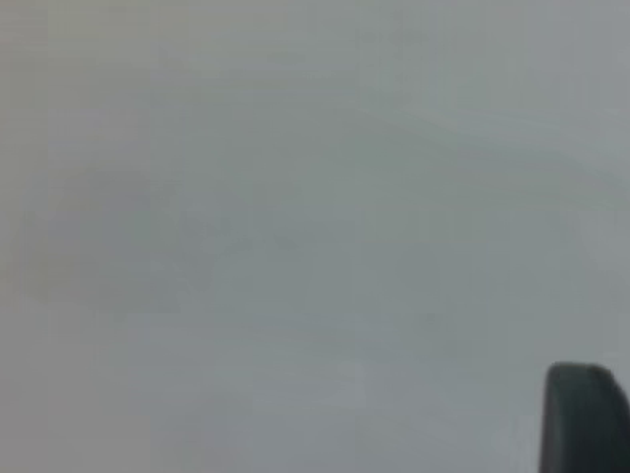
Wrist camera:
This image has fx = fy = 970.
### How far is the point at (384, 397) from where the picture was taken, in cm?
Around 44.7 cm.

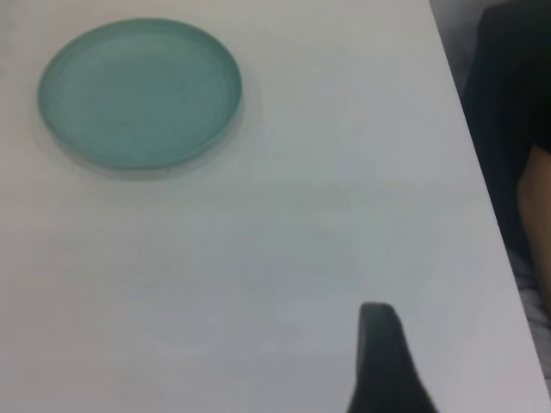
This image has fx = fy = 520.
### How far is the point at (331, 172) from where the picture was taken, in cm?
Around 52.3 cm.

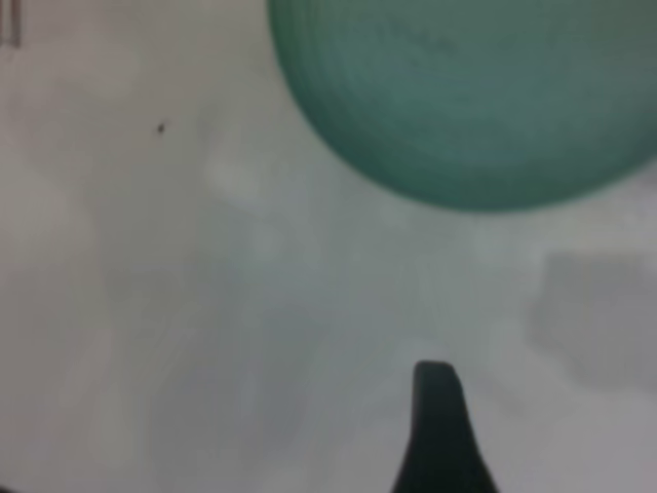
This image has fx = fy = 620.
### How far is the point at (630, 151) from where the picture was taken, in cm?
Around 25.0 cm.

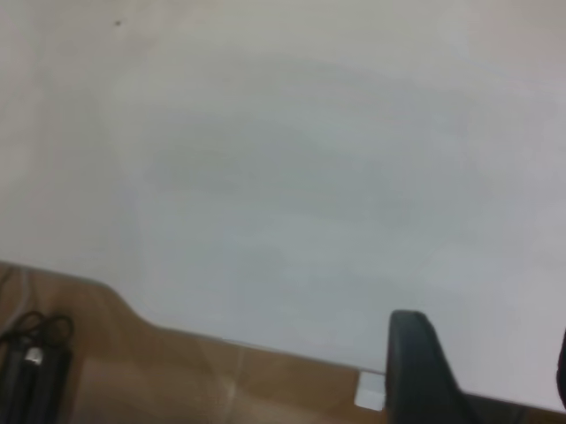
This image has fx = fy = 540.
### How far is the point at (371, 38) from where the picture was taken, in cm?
Around 50.6 cm.

